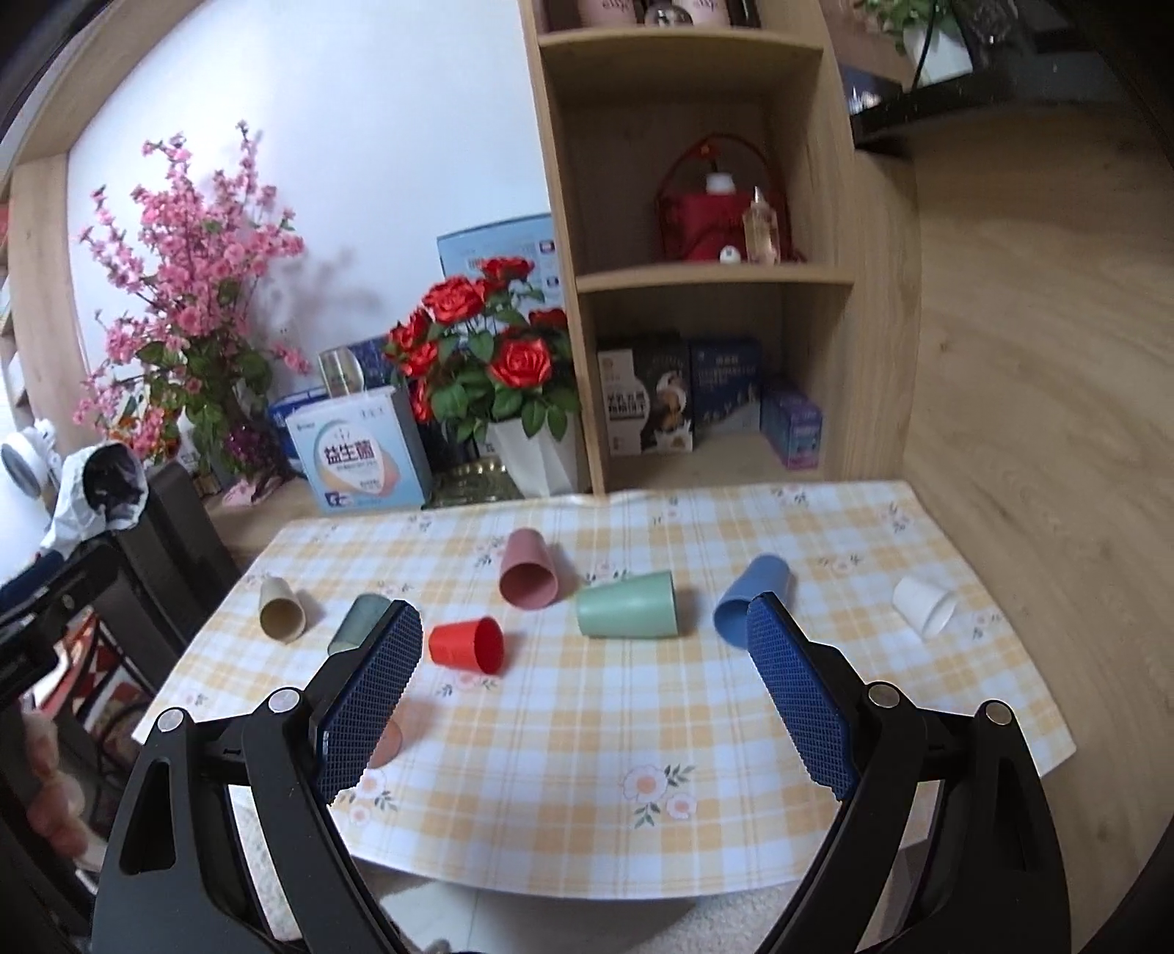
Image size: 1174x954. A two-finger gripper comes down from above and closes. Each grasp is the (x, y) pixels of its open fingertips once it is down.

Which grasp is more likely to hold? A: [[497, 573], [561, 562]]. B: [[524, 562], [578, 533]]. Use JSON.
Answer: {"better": "A", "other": "finger_hits_object"}

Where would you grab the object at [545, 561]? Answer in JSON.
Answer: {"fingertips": [[497, 564], [561, 559]]}

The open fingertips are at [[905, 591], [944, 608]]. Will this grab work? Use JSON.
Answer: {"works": false, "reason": "too_narrow"}

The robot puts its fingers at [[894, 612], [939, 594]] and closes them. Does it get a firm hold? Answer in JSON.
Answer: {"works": true}

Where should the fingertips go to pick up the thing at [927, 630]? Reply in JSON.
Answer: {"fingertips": [[894, 585], [955, 615]]}

